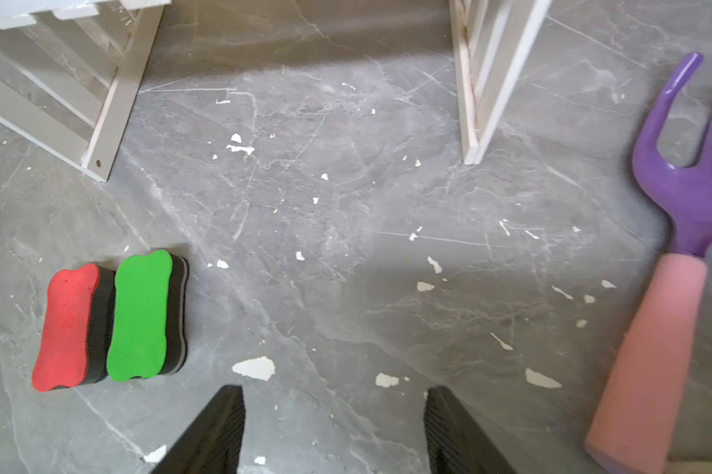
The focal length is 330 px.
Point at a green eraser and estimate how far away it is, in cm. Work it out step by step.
Pixel: (148, 344)
Edges: (114, 315), (182, 316)
Size in the image = sqrt((182 - 114)^2 + (316 - 315)^2) = 68 px
Actual size: about 4.1 cm
Distance from the camera = focal length * actual size / size in the image = 330 * 4.1 / 68 = 19.9 cm
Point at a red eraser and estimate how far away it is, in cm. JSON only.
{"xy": [70, 363], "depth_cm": 20.0}
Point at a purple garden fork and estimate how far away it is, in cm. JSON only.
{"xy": [710, 209], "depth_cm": 17.7}
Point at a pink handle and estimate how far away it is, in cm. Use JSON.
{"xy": [628, 441], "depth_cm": 14.3}
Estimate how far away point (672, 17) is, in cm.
23.2
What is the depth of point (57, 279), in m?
0.223
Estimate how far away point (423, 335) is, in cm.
18.9
